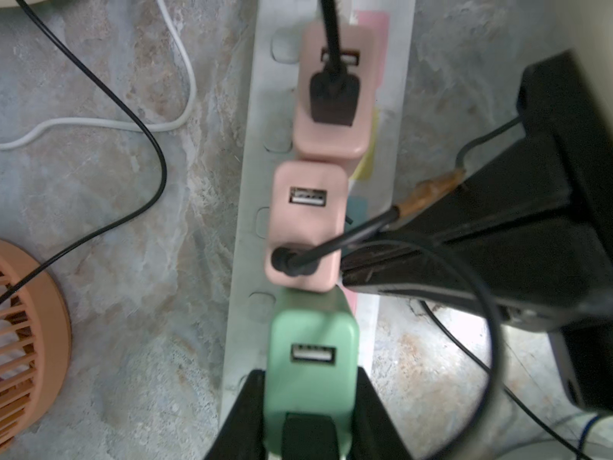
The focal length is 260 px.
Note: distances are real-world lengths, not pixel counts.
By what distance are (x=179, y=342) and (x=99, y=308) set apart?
0.060 meters

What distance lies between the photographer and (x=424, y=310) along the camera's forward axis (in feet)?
0.505

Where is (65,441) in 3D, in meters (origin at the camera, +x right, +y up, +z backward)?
(-0.171, -0.140, -0.180)

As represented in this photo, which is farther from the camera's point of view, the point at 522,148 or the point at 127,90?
the point at 127,90

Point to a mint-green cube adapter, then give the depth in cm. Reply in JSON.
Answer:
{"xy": [313, 319], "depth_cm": 6.8}

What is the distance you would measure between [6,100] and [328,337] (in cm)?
25.9

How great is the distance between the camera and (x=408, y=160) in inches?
6.00

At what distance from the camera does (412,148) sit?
152 mm

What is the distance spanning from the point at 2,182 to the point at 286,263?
0.232 meters

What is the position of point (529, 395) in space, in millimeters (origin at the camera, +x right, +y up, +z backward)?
(130, -90, -148)

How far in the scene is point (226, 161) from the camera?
163 mm

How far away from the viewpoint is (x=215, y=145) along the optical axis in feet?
0.537

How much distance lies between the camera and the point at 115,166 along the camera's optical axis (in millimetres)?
170

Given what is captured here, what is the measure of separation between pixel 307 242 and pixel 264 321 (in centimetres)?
7.0

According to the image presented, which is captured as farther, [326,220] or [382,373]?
[382,373]

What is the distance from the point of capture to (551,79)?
0.236 ft

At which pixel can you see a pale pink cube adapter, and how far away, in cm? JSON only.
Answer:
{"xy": [309, 223], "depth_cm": 8.1}

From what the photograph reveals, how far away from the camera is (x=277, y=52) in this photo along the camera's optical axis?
129 mm

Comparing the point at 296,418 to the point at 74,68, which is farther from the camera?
the point at 74,68
